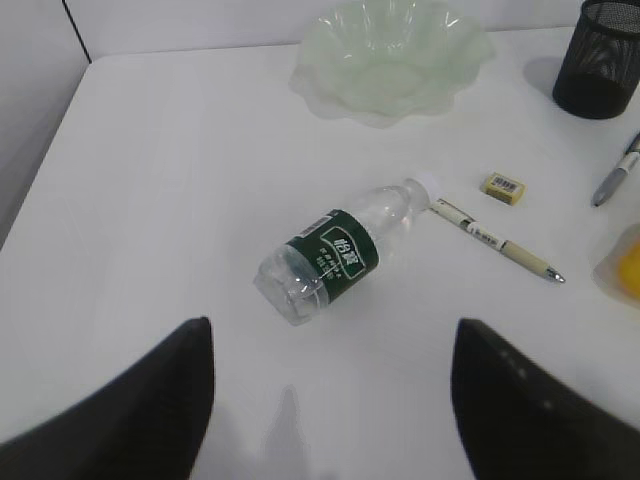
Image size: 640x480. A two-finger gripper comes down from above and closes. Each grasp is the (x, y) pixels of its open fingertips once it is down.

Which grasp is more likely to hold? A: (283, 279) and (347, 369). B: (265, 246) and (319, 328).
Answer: B

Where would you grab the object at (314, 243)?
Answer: [[286, 239], [350, 312]]

